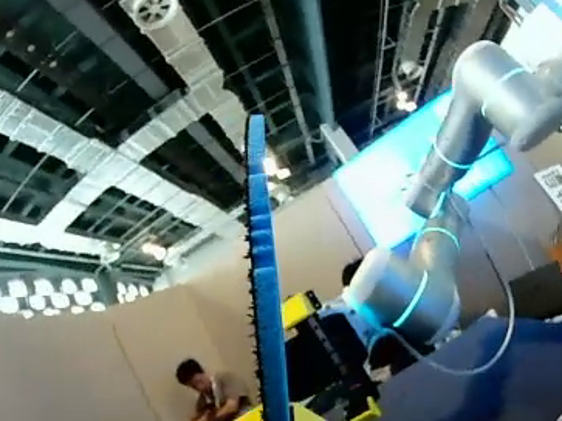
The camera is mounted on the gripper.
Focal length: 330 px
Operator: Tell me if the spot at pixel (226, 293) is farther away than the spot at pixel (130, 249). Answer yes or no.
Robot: No.
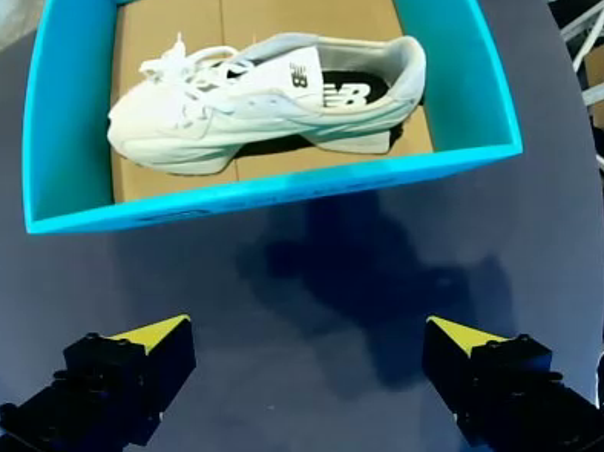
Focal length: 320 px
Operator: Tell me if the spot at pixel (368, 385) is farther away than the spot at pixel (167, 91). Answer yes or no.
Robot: Yes.
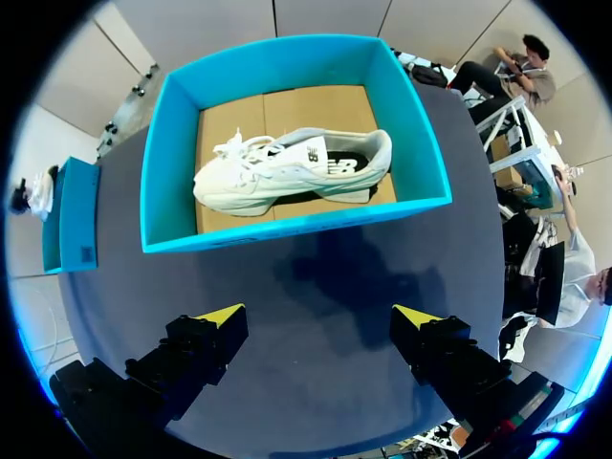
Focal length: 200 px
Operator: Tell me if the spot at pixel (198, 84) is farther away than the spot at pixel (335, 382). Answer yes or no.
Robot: No.
